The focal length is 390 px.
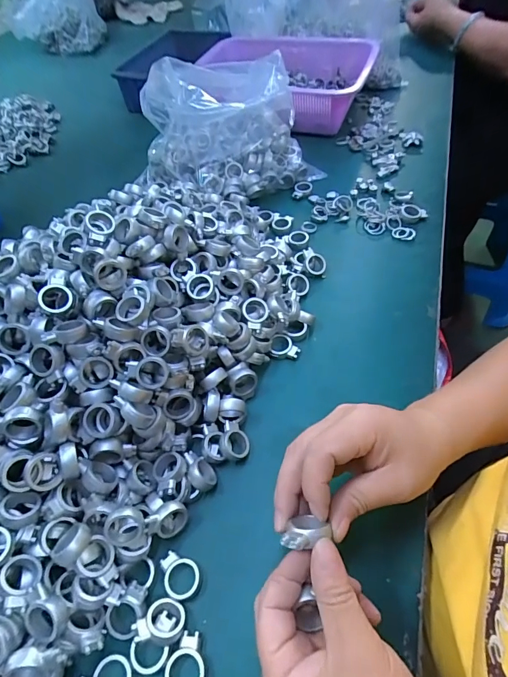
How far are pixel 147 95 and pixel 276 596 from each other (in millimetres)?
518

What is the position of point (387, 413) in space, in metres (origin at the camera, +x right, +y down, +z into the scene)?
(0.087, 0.049, 0.254)

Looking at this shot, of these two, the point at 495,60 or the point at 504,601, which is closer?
the point at 504,601

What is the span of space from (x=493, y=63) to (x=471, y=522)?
2.529 ft

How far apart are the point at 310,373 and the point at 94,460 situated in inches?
8.09

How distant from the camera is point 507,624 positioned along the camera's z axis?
0.18 metres

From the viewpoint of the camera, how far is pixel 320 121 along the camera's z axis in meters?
0.61

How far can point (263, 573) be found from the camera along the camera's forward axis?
293mm

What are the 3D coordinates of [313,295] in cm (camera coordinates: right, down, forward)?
(6.7, -4.8, 44.1)

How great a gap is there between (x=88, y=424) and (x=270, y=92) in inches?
16.52

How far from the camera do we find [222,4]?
0.74 metres

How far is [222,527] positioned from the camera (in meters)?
0.31

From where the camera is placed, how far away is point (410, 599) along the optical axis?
0.27 metres

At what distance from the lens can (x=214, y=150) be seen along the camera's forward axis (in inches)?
21.63

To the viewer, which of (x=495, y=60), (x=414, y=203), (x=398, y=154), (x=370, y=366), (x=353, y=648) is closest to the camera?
(x=353, y=648)

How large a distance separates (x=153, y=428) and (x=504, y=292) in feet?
3.84

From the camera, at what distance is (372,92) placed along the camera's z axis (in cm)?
66.9

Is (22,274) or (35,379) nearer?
(35,379)

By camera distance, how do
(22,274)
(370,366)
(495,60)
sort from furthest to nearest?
(495,60) → (370,366) → (22,274)

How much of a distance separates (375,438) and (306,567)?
8.3 centimetres

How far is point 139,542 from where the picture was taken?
27.7cm

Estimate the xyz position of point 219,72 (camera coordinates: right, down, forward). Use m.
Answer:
(-0.047, -0.361, 0.529)
